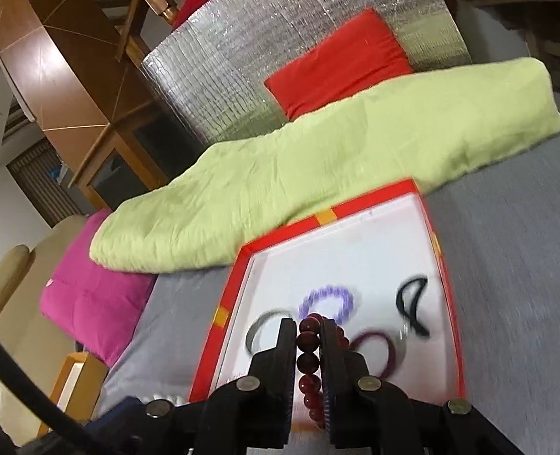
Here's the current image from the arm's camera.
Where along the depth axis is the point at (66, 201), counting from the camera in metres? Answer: 3.627 m
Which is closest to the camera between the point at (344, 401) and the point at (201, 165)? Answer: the point at (344, 401)
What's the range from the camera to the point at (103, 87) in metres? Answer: 0.839 m
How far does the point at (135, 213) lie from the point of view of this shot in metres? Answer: 0.571 m
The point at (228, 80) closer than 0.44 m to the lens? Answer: no
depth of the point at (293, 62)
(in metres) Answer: 0.784 m
